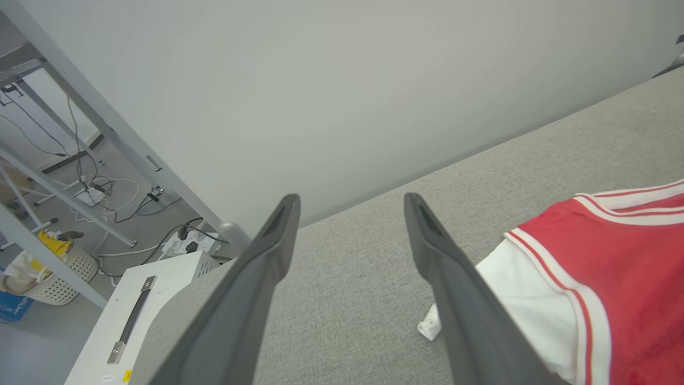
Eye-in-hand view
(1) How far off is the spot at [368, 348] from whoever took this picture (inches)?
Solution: 8.7 inches
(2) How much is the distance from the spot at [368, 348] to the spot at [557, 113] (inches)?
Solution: 26.2 inches
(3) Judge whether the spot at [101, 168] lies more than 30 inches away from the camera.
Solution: yep
